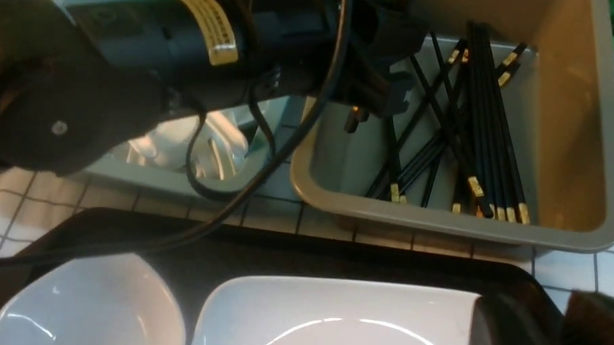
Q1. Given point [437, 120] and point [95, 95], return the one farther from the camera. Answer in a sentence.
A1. Point [437, 120] is deeper.

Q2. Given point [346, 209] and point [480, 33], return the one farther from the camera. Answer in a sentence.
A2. Point [480, 33] is deeper.

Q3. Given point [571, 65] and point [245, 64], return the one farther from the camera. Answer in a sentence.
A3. Point [571, 65] is deeper.

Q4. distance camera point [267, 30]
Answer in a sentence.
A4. I'd say 29.5cm.

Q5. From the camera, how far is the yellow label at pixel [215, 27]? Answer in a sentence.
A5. That's 28.7cm.

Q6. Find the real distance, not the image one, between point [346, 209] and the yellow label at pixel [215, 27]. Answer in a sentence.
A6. My estimate is 17.3cm.

